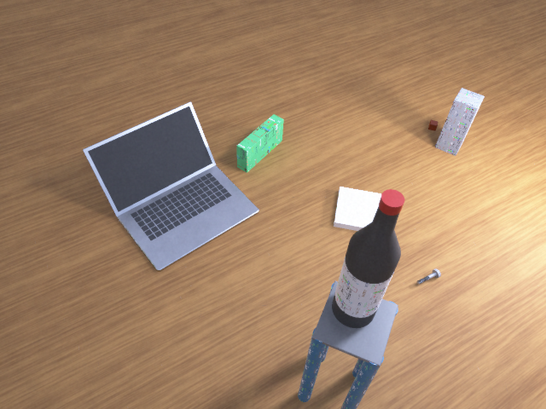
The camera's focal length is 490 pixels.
I'm wondering whether the laptop located at (168, 187) is less wide than 0.5 m. Return a boolean.

True

Looking at this photo, what's the depth of the bottle located at (368, 265)? A rough figure will do. Reply in plain English.

Looks like 0.7 m.

